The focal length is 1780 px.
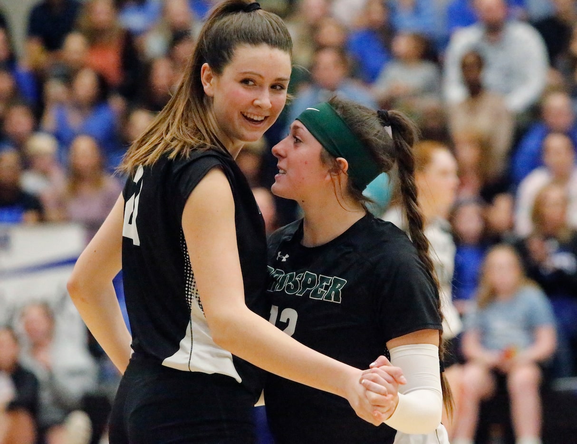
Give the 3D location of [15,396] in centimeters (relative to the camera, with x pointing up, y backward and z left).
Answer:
(-125, -1271, 195)

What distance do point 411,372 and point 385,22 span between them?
12.9 m

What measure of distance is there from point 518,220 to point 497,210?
16.3 inches

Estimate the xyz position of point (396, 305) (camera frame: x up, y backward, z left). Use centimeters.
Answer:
(-24, -503, -31)

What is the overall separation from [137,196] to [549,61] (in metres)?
11.8

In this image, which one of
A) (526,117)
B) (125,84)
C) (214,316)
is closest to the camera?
(214,316)

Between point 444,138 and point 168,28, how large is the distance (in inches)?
203

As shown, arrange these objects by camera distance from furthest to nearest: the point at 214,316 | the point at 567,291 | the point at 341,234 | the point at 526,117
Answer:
the point at 526,117 > the point at 567,291 > the point at 341,234 > the point at 214,316

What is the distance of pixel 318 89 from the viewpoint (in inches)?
626

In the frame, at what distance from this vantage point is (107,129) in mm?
17328

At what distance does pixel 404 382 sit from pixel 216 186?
2.35 ft

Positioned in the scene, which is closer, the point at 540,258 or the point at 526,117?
the point at 540,258

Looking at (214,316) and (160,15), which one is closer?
(214,316)

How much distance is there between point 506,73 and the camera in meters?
16.0

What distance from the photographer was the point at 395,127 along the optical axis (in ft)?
18.9

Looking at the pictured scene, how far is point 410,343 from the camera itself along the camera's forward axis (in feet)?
16.5

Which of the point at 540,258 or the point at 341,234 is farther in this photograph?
the point at 540,258

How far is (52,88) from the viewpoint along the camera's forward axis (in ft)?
59.2

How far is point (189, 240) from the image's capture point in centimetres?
467

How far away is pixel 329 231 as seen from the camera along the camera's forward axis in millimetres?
5582

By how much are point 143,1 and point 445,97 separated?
5096 millimetres

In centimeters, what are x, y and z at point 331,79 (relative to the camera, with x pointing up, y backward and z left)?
(127, -1587, -38)

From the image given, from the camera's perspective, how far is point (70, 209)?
15.1 meters
